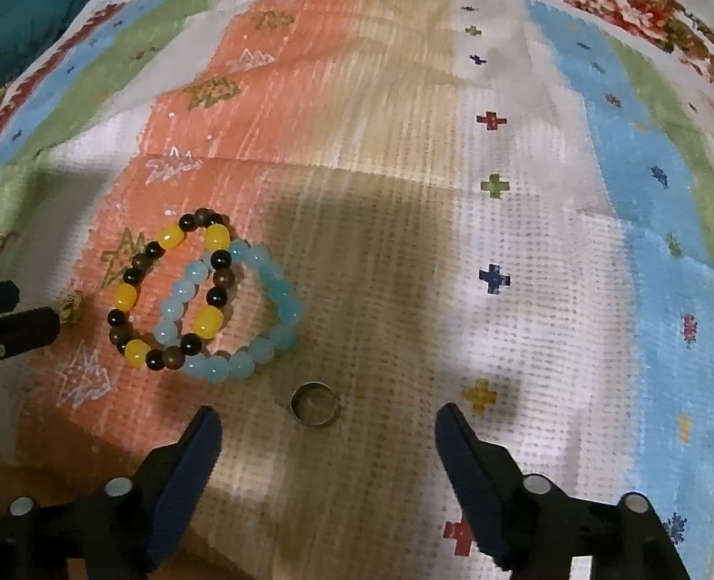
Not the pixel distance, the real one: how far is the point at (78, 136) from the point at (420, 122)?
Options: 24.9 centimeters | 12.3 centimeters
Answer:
24.9 centimeters
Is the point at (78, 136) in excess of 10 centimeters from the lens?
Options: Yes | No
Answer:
Yes
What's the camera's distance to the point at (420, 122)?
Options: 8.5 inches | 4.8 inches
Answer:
8.5 inches
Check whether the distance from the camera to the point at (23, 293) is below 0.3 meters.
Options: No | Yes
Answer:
Yes
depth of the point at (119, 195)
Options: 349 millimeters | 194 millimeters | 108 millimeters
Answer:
194 millimeters
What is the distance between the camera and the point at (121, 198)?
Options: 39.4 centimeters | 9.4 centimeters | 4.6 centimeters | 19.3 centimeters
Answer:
19.3 centimeters
